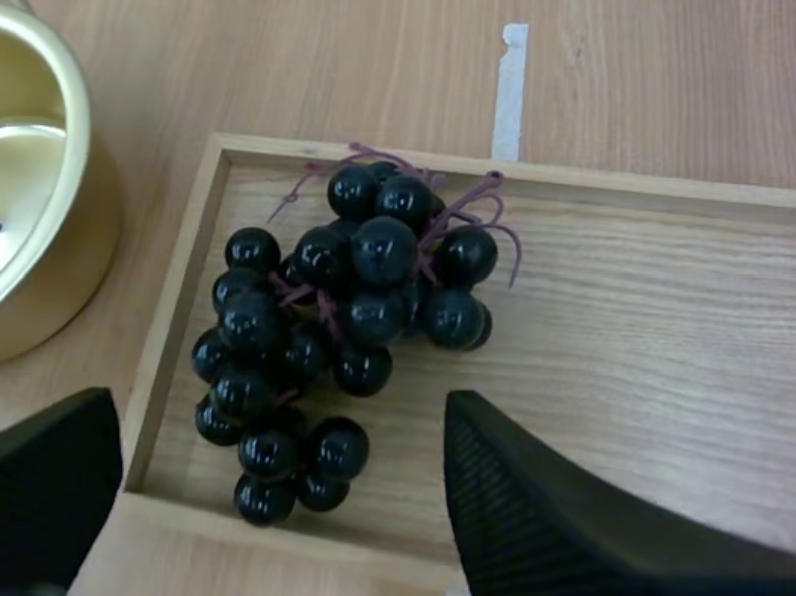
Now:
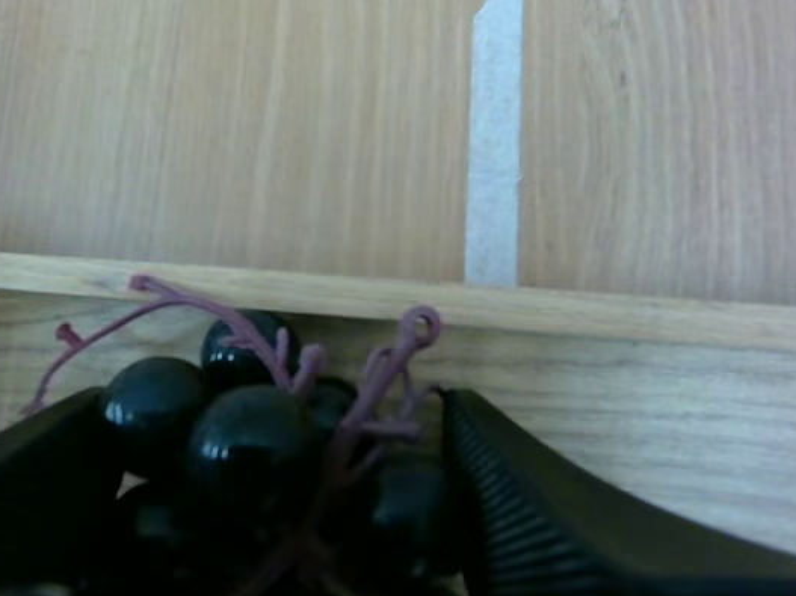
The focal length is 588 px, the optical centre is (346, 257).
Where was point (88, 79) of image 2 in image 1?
[286, 72]
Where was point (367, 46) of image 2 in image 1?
[444, 68]
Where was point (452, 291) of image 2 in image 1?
[486, 163]
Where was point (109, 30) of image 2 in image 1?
[301, 49]
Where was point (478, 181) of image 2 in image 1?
[498, 135]
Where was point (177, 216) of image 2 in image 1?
[332, 142]
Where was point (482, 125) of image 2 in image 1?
[502, 109]
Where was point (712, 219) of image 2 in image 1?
[617, 159]
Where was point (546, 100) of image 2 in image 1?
[535, 99]
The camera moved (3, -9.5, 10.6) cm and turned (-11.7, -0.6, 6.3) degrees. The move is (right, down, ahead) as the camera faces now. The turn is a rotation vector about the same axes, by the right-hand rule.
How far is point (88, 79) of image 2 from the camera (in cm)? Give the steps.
Match in image 1: (286, 72)
Lens distortion: small
Corrected for the turn = (286, 72) rotated by (11.7, 0.6, -6.3) degrees = (258, -62)
Disparity in x = 258 - 88 = 170 px
Pixels from centre = 258 - 346 = -88 px
Depth = (focal length * move right - pixels from centre * move ahead) / disparity = (588 * 3 - (-88) * 10.6) / 170 = (1764 - (-932.8)) / 170 = 2696.8 / 170 = 15.9 cm
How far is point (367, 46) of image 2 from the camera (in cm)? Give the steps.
Match in image 1: (444, 68)
Lens distortion: small
Corrected for the turn = (444, 68) rotated by (11.7, 0.6, -6.3) degrees = (430, -88)
Disparity in y = -88 - 46 = -134 px
Pixels from centre = -88 - 257 = -345 px
Depth = (focal length * move down - pixels from centre * move ahead) / disparity = (588 * (-9.5) - (-345) * 10.6) / (-134) = (-5586 - (-3657)) / (-134) = -1929 / (-134) = 14.4 cm
